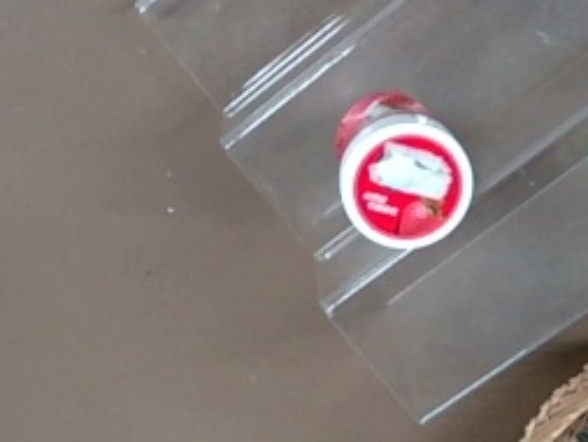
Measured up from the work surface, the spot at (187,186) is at 0 millimeters.
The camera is 527 millimeters above the work surface.
